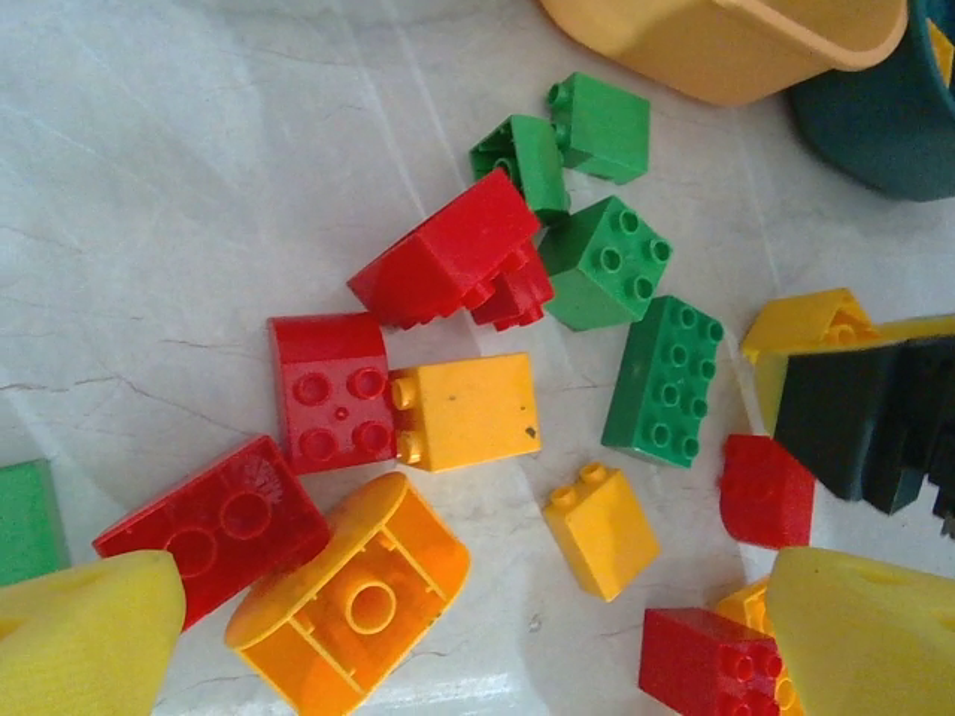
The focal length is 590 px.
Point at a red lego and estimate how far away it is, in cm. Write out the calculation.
Position in the image: (240, 521)
Edge pixels: (178, 485), (244, 588)
Apparent span = √((244 − 178)² + (588 − 485)²) = 122 px
Actual span ≈ 3.2 cm
Distance = focal length × actual span / apparent span = 590 × 3.2 / 122 = 15.5 cm
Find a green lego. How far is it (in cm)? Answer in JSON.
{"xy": [605, 260], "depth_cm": 19.4}
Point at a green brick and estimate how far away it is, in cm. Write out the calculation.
Position in the image: (667, 366)
Edge pixels: (647, 456), (686, 305)
Apparent span = √((686 − 647)² + (456 − 305)²) = 156 px
Actual span ≈ 6.2 cm
Distance = focal length × actual span / apparent span = 590 × 6.2 / 156 = 23.4 cm
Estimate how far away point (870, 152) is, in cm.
28.4
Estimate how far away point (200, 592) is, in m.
0.149
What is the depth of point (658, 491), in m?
0.247
